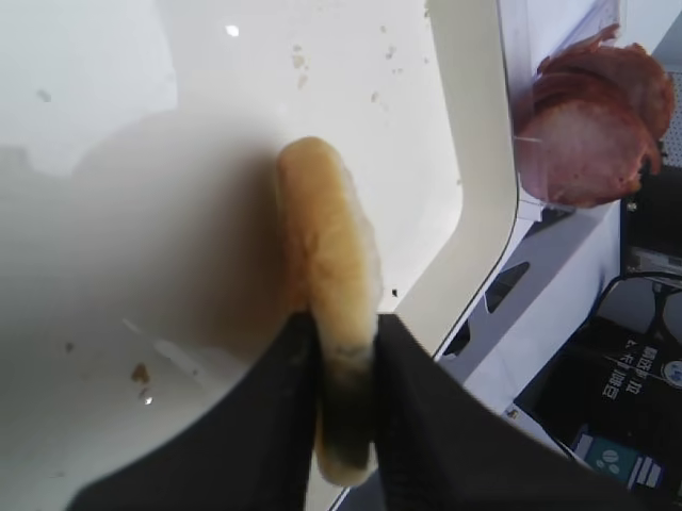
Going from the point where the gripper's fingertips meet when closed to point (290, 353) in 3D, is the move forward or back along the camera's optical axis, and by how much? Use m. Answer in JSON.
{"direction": "back", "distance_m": 0.025}

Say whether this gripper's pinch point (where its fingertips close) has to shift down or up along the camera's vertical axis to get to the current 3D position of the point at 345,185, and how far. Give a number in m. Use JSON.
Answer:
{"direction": "up", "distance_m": 0.038}

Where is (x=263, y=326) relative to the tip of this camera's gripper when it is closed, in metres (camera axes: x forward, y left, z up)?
(0.053, 0.027, -0.004)

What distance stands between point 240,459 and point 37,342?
0.081m

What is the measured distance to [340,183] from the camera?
4.49 inches

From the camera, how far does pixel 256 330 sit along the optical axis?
0.172m

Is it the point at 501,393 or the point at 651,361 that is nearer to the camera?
the point at 501,393

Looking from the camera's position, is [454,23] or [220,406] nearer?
[220,406]

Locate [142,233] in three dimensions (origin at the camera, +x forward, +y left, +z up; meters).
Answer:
(0.132, 0.050, -0.001)

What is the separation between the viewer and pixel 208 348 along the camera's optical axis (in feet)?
0.519

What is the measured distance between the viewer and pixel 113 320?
0.133 meters

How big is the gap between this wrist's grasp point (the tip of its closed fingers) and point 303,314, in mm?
15

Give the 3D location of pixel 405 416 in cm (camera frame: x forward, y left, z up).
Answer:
(7.6, -0.9, -2.7)

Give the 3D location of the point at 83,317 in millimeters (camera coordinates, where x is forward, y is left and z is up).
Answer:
(126, 62, -21)

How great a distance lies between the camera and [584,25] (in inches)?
12.22

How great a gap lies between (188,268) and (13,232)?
44 mm

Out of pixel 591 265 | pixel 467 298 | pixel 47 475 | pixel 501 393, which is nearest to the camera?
pixel 47 475

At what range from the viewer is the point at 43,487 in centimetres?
13.1

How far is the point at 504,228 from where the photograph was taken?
251 mm

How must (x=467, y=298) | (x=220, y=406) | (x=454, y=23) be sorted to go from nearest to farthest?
1. (x=220, y=406)
2. (x=454, y=23)
3. (x=467, y=298)

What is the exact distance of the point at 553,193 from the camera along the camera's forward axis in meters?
0.260

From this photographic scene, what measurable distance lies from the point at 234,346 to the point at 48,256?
66mm

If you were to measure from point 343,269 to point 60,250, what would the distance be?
0.217 ft

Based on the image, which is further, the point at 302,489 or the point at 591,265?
the point at 591,265

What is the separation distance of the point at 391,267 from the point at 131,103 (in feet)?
0.436

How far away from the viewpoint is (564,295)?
1.414 ft

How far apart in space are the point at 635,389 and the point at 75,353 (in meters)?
2.794
